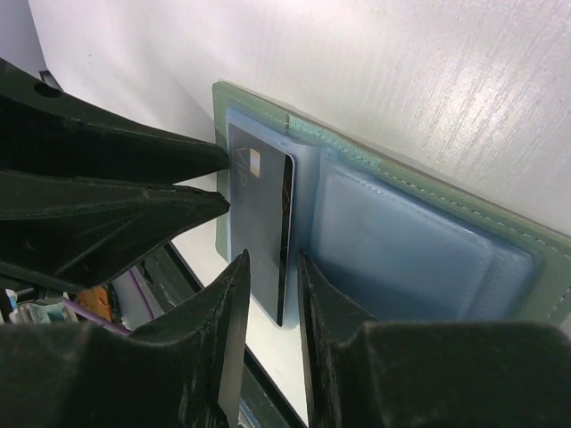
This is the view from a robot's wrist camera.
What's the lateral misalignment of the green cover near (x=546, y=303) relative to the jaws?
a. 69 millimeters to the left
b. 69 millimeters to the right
b. 69 millimeters to the right
